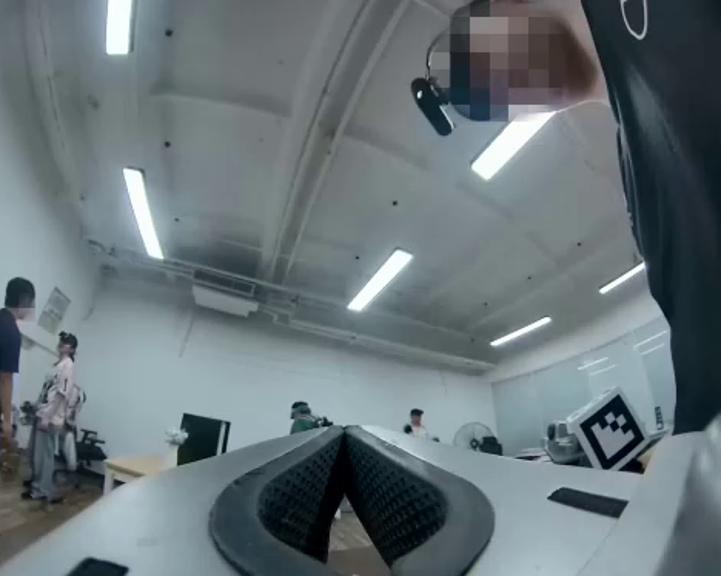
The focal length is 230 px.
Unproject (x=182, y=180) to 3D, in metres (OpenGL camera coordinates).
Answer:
(-2.014, 1.302, -2.167)

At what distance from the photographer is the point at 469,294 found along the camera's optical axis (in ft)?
14.26

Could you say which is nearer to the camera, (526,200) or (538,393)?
(526,200)

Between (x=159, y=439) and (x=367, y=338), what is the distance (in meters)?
3.48

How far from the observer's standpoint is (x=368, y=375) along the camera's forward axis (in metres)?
4.07

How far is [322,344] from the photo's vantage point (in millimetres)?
3999

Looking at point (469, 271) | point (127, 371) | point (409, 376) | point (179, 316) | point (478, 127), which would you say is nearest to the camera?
point (478, 127)

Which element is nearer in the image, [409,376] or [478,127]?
[478,127]

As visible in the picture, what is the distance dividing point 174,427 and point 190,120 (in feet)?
12.10

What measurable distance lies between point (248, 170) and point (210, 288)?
170.6 cm

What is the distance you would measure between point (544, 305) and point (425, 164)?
430.4 centimetres

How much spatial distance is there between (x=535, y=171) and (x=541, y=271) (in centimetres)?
215.5

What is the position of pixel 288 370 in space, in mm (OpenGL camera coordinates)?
(-1144, -1322, -3471)

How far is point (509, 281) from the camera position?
3.96 meters

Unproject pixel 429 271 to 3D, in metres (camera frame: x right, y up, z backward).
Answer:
(1.137, 0.277, -3.840)

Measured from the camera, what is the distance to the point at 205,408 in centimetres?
258.9

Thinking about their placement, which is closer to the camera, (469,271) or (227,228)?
(227,228)

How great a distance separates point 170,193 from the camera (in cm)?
225.9

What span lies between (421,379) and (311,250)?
11.023 feet

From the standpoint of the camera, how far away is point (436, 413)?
427.0 centimetres

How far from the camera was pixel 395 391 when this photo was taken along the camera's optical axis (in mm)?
4119

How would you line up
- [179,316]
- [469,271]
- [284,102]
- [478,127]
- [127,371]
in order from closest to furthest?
[284,102], [478,127], [127,371], [179,316], [469,271]

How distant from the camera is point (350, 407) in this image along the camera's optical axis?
3583mm
